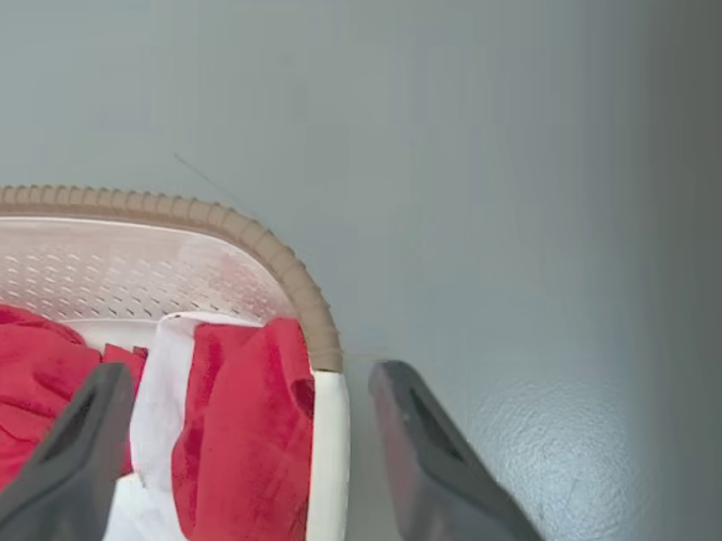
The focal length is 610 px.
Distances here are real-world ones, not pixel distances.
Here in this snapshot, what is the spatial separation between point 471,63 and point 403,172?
2.37 inches

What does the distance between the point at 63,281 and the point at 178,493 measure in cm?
11.1

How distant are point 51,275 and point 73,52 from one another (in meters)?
0.17

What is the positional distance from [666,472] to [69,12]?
15.60 inches

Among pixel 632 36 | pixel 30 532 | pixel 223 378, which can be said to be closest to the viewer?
pixel 30 532

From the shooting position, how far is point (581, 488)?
10.24 inches

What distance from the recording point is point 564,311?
0.918 ft

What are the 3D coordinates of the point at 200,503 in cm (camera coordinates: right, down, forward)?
(-5.8, 8.7, 21.2)

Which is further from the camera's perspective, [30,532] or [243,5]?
[243,5]

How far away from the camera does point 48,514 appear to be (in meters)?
0.07

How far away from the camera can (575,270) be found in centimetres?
28.3

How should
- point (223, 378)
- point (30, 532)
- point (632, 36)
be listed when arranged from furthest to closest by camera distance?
1. point (632, 36)
2. point (223, 378)
3. point (30, 532)

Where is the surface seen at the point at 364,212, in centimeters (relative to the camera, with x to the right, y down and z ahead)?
(0.1, -2.7, 30.2)

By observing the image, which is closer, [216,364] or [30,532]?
[30,532]

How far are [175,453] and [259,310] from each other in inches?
2.64

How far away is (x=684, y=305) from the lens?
27.3 cm

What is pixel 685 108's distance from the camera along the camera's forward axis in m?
0.29

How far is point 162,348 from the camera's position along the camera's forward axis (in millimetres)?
246

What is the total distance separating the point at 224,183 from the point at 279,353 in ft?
0.43

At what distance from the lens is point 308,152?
0.31m

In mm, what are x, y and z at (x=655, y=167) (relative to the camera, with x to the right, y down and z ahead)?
(120, -42, 288)

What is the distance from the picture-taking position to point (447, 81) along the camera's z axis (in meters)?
0.31

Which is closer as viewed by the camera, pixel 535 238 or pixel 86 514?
pixel 86 514
